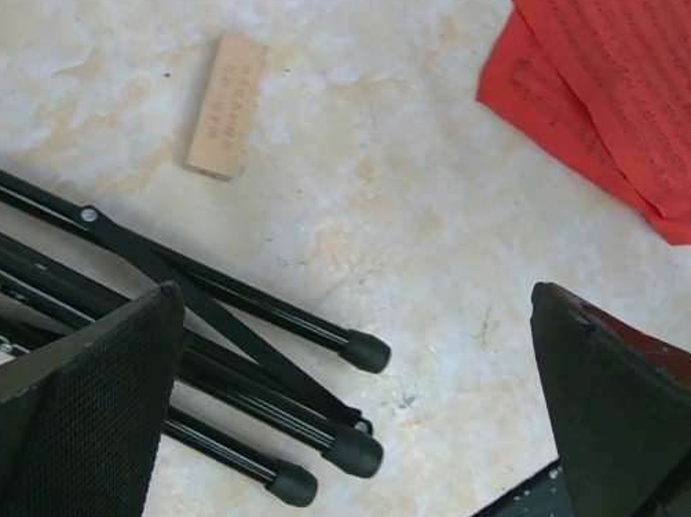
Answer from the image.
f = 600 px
Are my finger tips less than 0.1 metres off from the wooden block at <237, 70>? Return JSON.
=> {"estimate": false}
